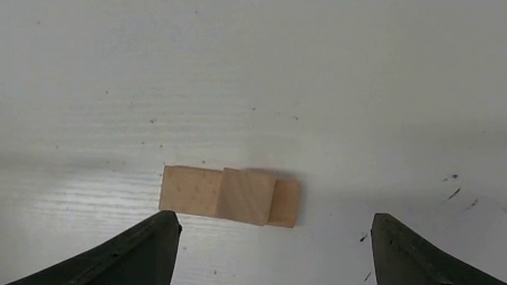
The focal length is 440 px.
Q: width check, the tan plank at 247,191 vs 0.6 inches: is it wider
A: yes
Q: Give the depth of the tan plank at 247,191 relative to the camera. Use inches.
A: about 10.1 inches
